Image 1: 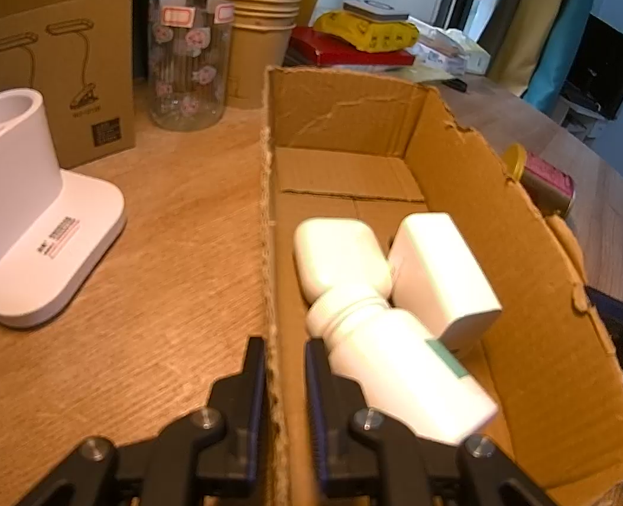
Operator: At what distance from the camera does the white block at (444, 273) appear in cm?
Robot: 13.9 centimeters.
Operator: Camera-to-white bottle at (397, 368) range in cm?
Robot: 10.9 centimeters.
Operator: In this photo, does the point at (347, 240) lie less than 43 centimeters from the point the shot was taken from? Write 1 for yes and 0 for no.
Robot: 1
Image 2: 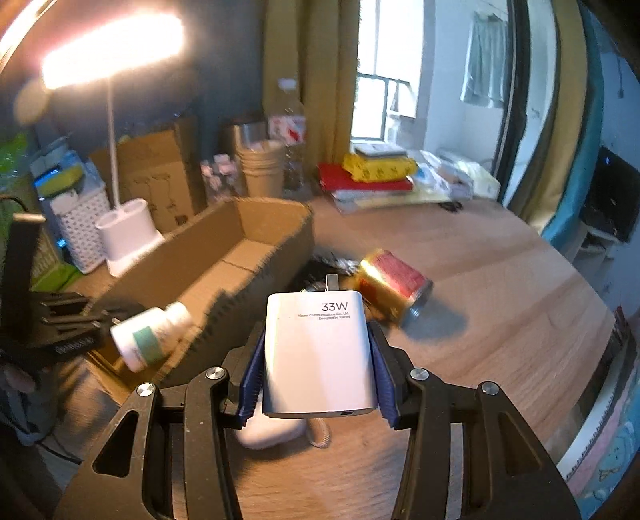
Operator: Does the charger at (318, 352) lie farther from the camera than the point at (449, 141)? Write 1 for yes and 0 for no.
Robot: 0
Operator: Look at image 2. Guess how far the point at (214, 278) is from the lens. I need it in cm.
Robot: 28.2 centimeters.
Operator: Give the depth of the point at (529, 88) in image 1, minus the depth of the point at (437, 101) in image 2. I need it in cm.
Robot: -79.2 centimeters.
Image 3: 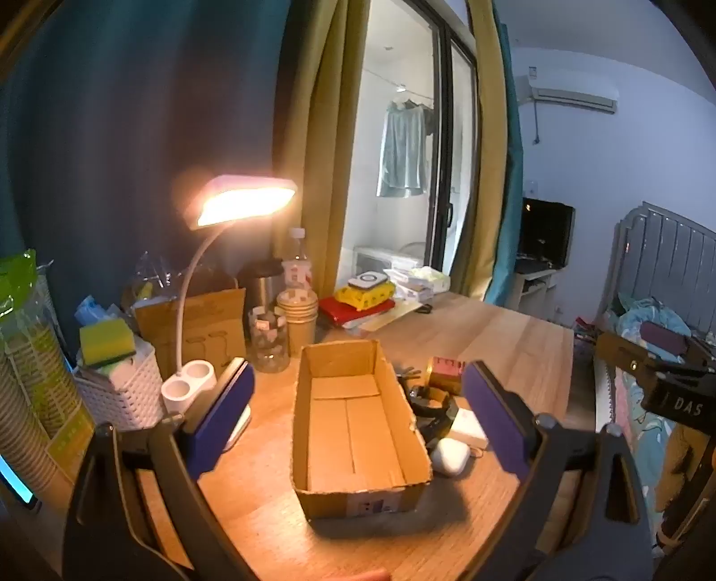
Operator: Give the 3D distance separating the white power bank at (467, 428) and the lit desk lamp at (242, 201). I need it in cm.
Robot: 35.8 centimeters.
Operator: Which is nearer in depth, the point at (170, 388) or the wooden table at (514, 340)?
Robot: The point at (170, 388).
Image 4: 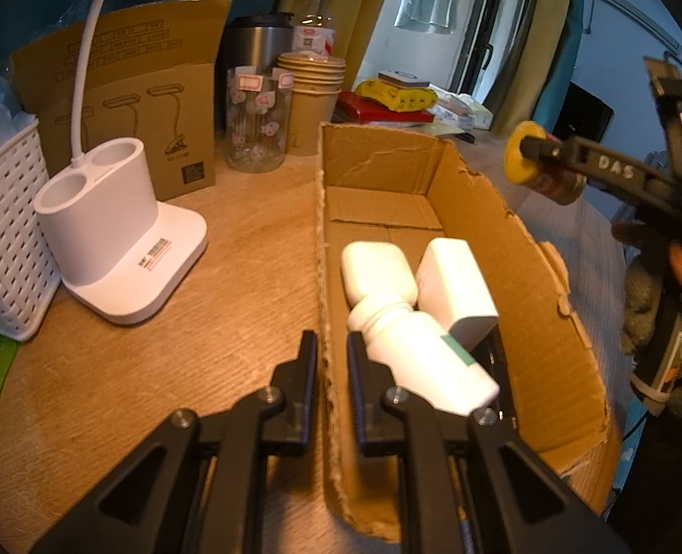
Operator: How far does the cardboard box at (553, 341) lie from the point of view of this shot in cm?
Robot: 11.7 centimeters.
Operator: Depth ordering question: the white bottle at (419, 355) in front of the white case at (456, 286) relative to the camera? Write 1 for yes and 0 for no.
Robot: 1
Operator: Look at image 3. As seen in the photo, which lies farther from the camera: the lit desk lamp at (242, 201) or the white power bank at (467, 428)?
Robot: The white power bank.
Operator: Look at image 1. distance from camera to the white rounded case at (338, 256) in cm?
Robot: 16.8 centimeters.
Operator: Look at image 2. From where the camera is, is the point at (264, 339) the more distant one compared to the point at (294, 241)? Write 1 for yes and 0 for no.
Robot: 0
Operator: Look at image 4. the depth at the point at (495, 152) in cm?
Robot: 47.7 centimeters.
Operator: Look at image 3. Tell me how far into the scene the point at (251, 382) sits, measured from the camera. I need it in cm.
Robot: 10.3 centimeters.
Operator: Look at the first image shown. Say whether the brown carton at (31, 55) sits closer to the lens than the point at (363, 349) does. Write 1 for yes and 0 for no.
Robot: 0
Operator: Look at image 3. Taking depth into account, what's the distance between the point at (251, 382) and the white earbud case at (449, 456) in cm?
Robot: 27.3 centimeters.
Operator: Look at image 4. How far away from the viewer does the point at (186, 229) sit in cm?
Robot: 17.8 centimeters.
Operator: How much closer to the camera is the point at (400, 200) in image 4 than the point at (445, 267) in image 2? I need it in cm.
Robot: 4.1 centimeters.
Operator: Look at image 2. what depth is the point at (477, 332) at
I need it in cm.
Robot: 22.1 centimeters.
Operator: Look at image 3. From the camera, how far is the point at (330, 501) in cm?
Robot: 18.4 centimeters.
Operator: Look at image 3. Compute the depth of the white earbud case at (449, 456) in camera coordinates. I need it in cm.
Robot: 26.6 centimeters.
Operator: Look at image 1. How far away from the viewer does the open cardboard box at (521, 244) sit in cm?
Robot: 15.5 centimeters.
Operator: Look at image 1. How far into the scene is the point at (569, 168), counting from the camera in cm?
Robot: 40.6 centimeters.
